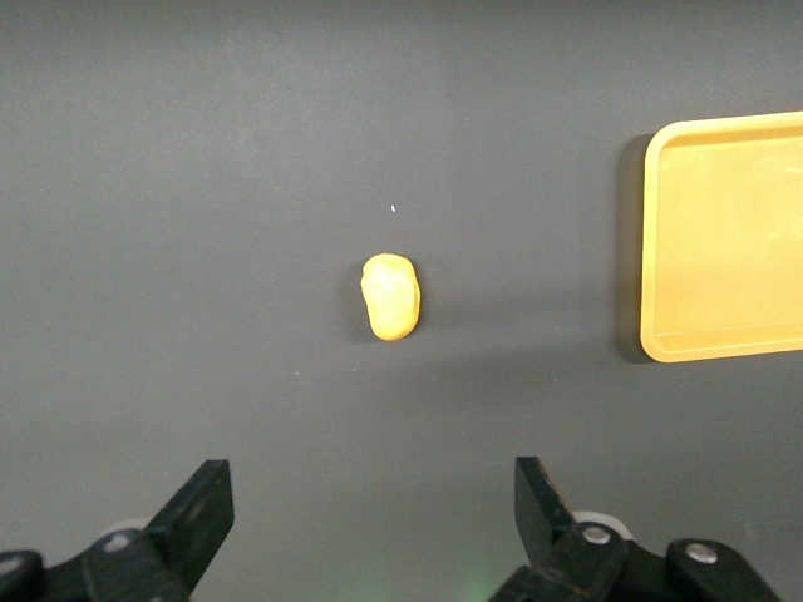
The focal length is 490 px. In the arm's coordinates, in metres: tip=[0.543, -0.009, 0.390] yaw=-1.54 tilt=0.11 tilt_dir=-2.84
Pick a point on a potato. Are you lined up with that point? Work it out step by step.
Potato: pixel (392, 296)
Spot straight below the gripper: (384, 301)
Offset right in the picture ≈ 0.008 m
Offset up in the picture ≈ 0.005 m
Picture right, in the arm's axes = (cos(yaw), sin(yaw)) = (cos(-1.54), sin(-1.54)) = (0.031, -1.000)
Picture up, in the arm's axes = (-sin(yaw), cos(yaw)) = (1.000, 0.031)
Move = offset right × picture right + offset up × picture up = 0.008 × (0.031, -1.000) + 0.005 × (1.000, 0.031) = (0.005, -0.008) m
New position = tip + move = (0.543, -0.009) + (0.005, -0.008) = (0.548, -0.017) m
Distance to move = √(0.005² + (-0.008)²) = 0.009 m
Lined up (within 0.02 m)? 0.009 < 0.02, so yes
